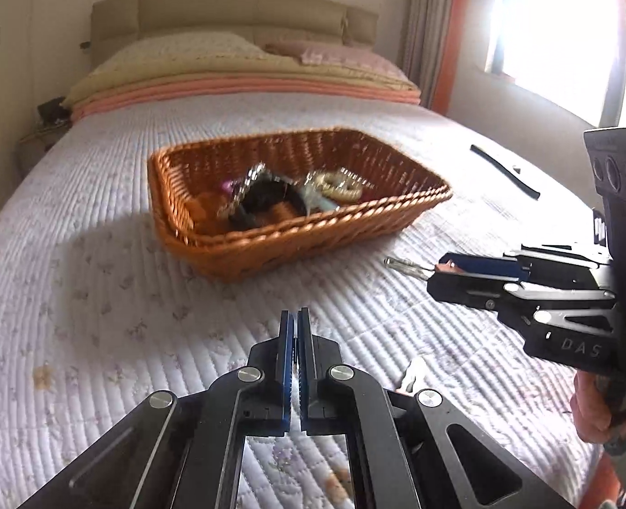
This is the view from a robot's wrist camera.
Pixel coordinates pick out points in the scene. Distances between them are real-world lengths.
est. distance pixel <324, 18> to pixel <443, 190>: 183.4 cm
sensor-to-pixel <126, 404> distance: 12.5 cm
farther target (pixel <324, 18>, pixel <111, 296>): pixel <324, 18>
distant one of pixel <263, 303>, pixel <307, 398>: pixel <263, 303>
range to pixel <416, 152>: 57.7 cm
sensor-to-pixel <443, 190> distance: 26.7 cm
